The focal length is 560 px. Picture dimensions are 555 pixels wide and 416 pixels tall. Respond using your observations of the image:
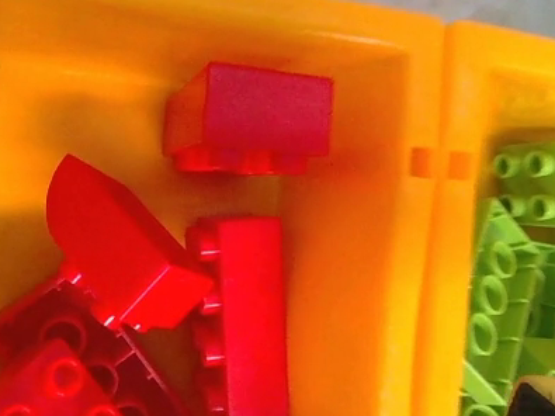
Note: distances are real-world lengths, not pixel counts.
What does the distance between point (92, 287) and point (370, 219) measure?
0.074 metres

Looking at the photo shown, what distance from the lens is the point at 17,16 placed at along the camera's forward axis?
12.0 centimetres

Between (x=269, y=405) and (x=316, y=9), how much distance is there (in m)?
0.113

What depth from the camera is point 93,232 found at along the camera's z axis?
146 mm

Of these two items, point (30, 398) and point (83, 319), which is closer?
point (30, 398)

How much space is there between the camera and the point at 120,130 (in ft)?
0.591

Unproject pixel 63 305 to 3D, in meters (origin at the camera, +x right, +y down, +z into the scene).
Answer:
(-0.062, 0.028, 0.156)

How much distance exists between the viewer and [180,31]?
0.405 feet

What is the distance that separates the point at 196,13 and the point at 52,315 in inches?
3.77

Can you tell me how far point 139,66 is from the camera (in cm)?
16.1

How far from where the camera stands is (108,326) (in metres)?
0.146

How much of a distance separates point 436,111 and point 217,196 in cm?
8.4

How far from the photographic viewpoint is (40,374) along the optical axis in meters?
0.134

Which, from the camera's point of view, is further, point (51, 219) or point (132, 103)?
point (132, 103)

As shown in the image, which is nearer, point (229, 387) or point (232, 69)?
point (232, 69)

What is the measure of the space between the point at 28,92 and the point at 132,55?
4.5cm

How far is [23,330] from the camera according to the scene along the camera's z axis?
0.153 meters

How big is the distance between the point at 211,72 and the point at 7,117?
0.267ft

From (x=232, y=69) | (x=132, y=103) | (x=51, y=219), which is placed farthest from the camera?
(x=132, y=103)

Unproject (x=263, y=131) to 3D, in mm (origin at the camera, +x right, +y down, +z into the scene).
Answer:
(-3, -18, 131)

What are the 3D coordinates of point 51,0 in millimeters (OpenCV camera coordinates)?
(-46, -42, 107)

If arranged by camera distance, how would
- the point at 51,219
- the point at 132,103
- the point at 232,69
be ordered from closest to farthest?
the point at 232,69 → the point at 51,219 → the point at 132,103

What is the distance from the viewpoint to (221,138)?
0.129 m
